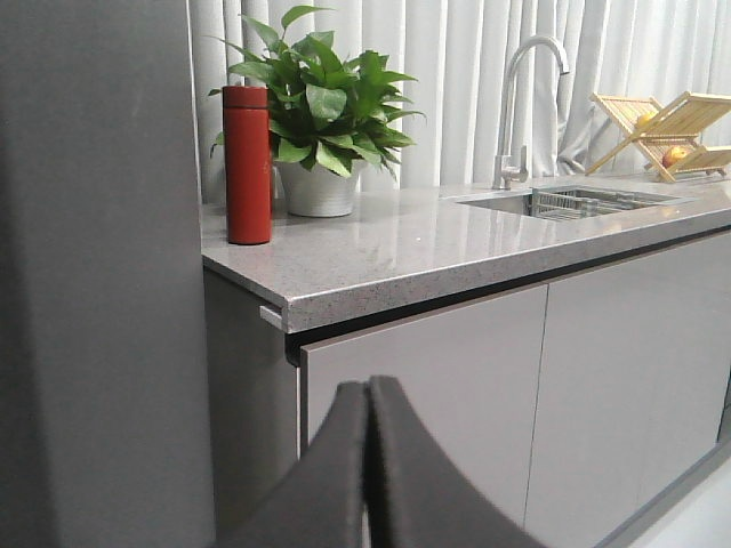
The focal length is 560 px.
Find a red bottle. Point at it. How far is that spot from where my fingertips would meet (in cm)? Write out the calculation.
Where the fingertips would meet: pixel (373, 413), depth ≈ 11.7 cm
Red bottle: pixel (247, 153), depth ≈ 80.7 cm
Ahead = object depth − fingertip depth = 80.7 − 11.7 = 69.0 cm
Right of the fingertips ≈ -17.7 cm
Down from the fingertips ≈ -18.8 cm
Total distance = √(ahead² + right² + down²) = √(69.0² + (-17.7)² + (-18.8)²) = 73.7 cm
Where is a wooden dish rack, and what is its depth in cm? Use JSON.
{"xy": [676, 125], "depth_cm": 189.1}
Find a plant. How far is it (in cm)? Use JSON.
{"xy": [334, 109], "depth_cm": 93.6}
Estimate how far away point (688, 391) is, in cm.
143.0
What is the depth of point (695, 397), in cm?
147.0
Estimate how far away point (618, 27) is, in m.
2.002
